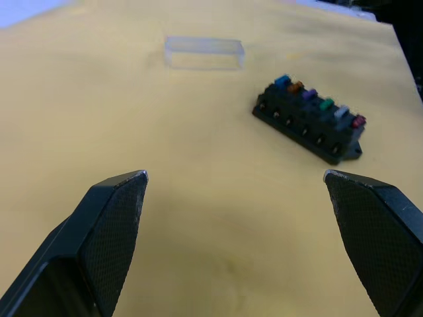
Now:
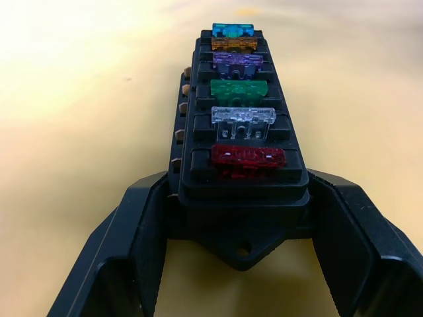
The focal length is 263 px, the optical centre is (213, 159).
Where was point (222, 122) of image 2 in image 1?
[290, 116]
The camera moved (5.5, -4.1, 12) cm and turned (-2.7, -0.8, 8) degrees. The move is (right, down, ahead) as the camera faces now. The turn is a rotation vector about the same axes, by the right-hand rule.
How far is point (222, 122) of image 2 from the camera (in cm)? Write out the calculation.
Same point in image 1: (290, 116)
Lens distortion: small
Corrected for the turn = (290, 116) rotated by (2.7, 0.8, -8) degrees = (287, 92)
Shift in x = 287 − 222 = 65 px
Pixels from centre = 287 − 213 = 74 px
Depth = (focal length × move right − pixels from centre × move ahead) ÷ shift = (263 × 5.5 − 74 × 12) ÷ 65 = (1446.5 − 888) ÷ 65 = 558.5 ÷ 65 = 8.6 cm
